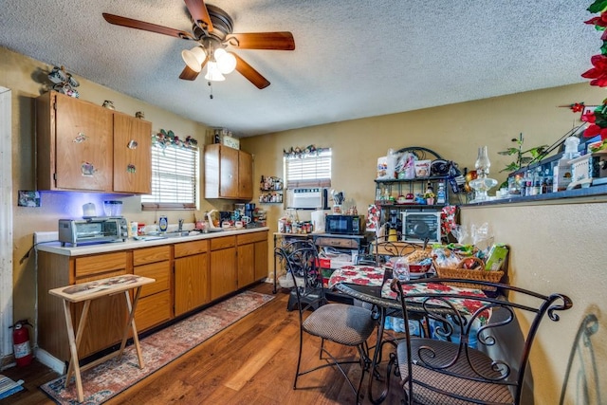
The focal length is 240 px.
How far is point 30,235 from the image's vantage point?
81.4 inches

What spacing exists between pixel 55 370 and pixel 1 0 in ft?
8.54

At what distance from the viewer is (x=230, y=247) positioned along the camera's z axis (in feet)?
10.8

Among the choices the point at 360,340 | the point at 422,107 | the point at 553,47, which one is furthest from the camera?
the point at 422,107

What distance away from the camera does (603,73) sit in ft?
2.14

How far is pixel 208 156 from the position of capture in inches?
146

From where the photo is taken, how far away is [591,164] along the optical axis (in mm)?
817

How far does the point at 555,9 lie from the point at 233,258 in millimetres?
3765

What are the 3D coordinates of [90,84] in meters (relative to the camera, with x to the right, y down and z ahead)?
(-2.19, -1.21, 2.44)

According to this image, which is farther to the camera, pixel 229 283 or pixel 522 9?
pixel 229 283

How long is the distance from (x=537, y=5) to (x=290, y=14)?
1572 millimetres

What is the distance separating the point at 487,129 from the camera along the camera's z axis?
2.86 m

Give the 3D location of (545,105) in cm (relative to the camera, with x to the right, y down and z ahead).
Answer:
(267, -106, 262)

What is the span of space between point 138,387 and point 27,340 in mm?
1158

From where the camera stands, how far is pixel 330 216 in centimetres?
333

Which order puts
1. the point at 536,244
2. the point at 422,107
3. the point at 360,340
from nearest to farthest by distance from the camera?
the point at 536,244, the point at 360,340, the point at 422,107

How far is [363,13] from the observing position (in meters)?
1.60

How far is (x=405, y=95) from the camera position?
277cm

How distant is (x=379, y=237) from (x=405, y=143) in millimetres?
1352

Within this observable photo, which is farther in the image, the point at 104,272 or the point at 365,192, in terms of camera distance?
the point at 365,192

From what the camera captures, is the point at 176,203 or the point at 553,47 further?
the point at 176,203

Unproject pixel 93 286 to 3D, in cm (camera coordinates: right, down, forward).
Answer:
(-149, 60, 169)

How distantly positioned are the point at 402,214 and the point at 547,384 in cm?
224
